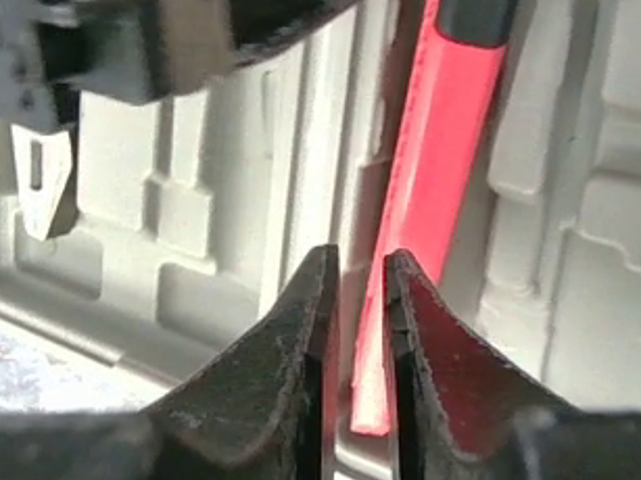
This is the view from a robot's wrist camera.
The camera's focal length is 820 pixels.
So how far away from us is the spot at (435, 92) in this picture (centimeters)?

About 16.5 centimeters.

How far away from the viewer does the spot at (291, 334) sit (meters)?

About 0.103 meters.

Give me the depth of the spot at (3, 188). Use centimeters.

About 24.8 centimeters.

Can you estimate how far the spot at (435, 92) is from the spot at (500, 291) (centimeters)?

About 4.7 centimeters.

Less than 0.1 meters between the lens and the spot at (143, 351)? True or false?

False.

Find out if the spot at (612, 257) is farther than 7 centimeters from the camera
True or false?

True.

